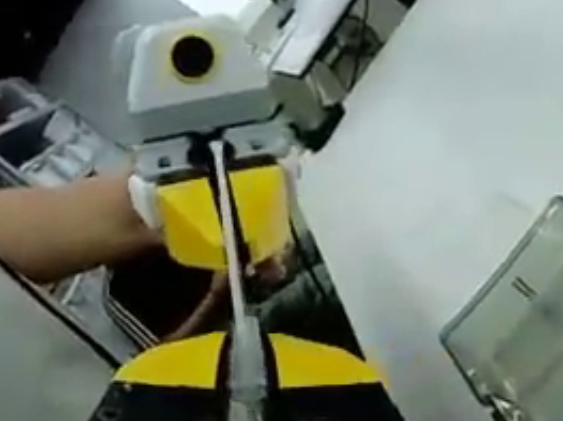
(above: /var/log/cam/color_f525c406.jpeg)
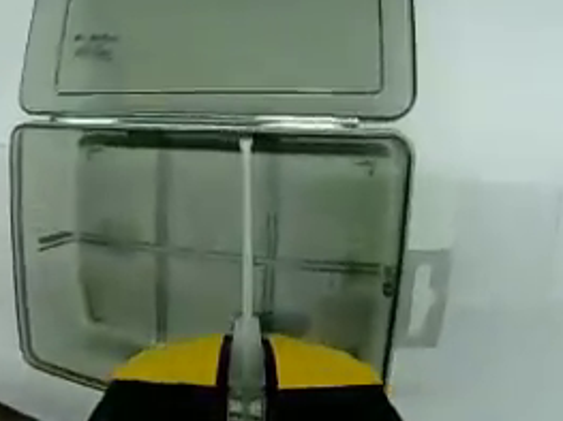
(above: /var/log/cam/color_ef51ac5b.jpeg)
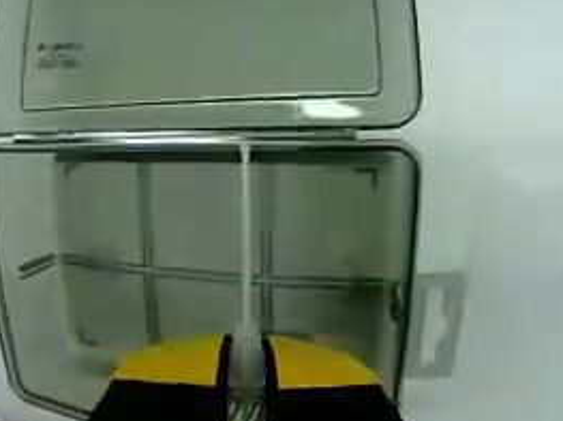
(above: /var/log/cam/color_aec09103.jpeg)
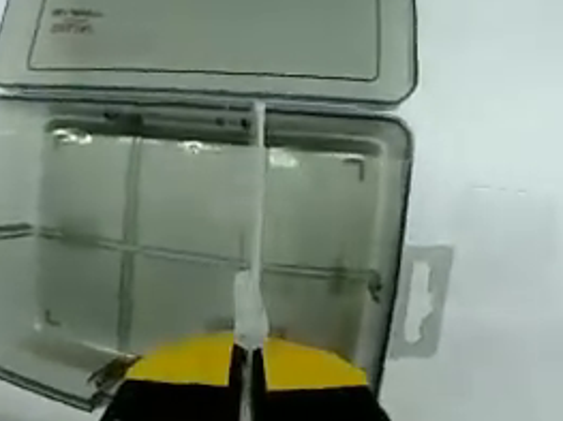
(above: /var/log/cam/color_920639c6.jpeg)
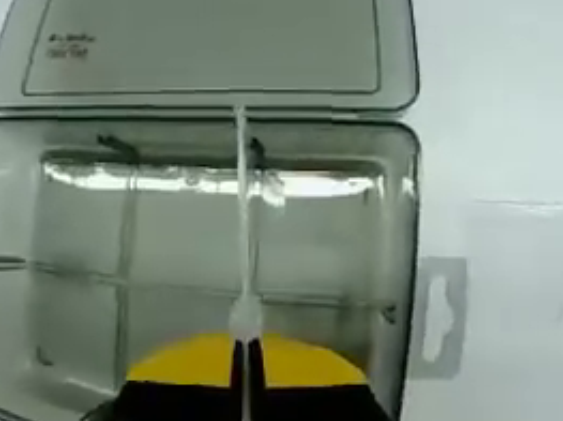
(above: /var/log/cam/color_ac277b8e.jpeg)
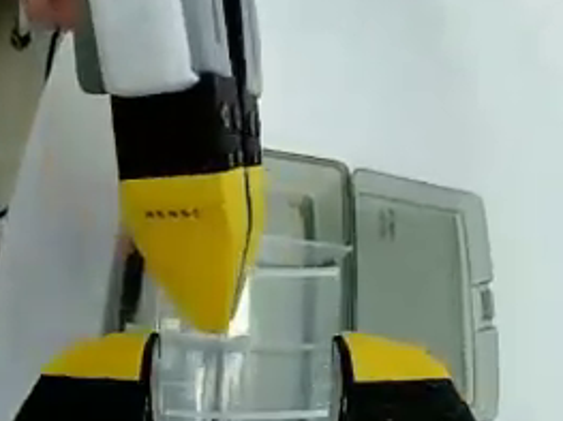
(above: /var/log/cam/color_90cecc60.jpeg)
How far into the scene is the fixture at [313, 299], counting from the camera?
About 0.278 m.
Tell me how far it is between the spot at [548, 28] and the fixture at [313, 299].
About 0.530 m.
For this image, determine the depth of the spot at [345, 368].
About 0.100 m.
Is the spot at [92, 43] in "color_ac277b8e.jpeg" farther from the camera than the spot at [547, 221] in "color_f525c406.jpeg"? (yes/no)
No.
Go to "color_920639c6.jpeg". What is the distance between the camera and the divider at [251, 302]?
About 0.132 m.
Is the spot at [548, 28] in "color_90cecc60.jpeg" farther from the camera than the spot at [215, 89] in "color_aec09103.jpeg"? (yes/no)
Yes.
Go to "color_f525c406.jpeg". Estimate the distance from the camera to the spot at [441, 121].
About 0.500 m.
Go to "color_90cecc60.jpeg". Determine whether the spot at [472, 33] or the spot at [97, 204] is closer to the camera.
The spot at [97, 204].
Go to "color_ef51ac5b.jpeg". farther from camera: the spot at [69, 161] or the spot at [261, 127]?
The spot at [69, 161].
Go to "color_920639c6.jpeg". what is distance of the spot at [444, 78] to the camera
About 0.176 m.
